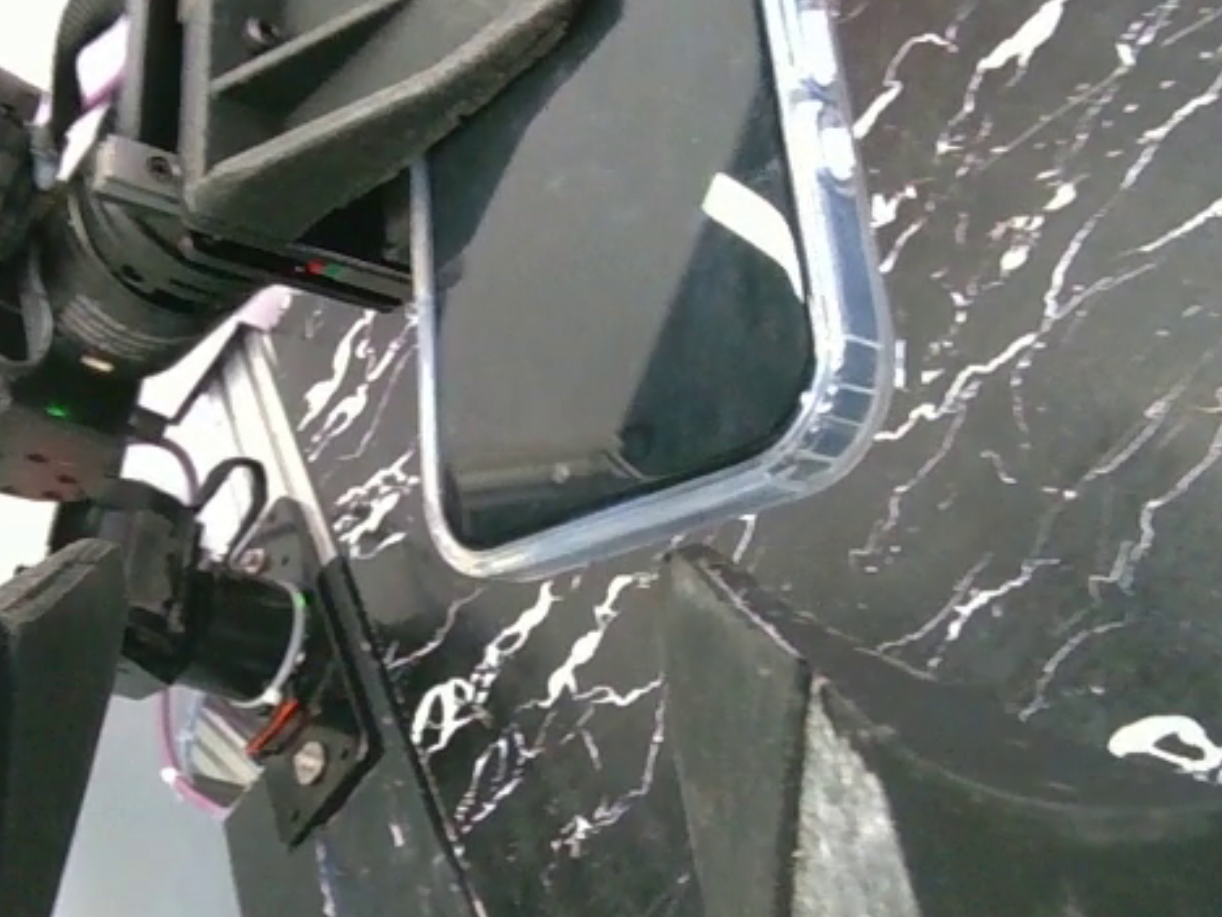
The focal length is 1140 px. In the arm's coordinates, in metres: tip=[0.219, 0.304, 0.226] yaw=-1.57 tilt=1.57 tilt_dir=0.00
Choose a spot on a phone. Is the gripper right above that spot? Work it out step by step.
Phone: pixel (614, 186)
Where the gripper would land: (1106, 890)
Gap right in the image ≈ 0.045 m (measured parallel to the ground, though from here the point appears left of the landing spot)
Gap up in the image ≈ 0.036 m
Image right, in the arm's axes = (cos(yaw), sin(yaw)) = (cos(-1.57), sin(-1.57)) = (0.001, -1.000)
Image up, in the arm's axes = (-sin(yaw), cos(yaw)) = (1.000, 0.001)
Move = gap right × image right + gap up × image up = 0.045 × (0.001, -1.000) + 0.036 × (1.000, 0.001) = (0.036, -0.045) m
New position = tip + move = (0.219, 0.304) + (0.036, -0.045) = (0.255, 0.259) m
Distance to move = √(0.036² + (-0.045)²) = 0.058 m
Lined up (within 0.02 m)? 0.058 ≥ 0.02, so no
